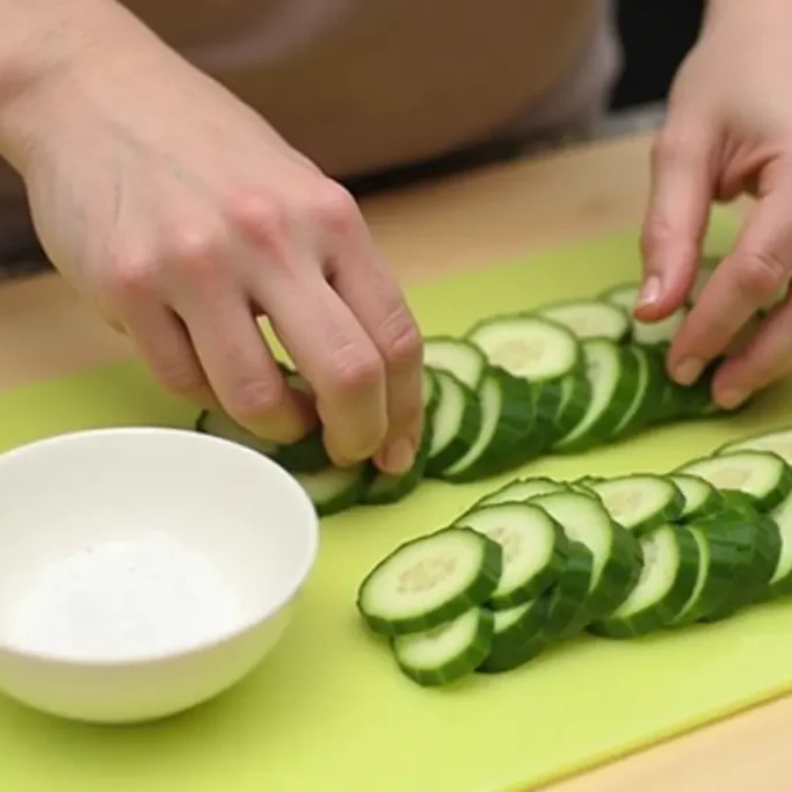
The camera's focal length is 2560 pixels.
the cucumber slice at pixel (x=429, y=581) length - 2 inches.
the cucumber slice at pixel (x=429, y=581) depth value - 30 inches.
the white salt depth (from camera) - 30 inches.
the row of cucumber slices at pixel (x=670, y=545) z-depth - 31 inches.
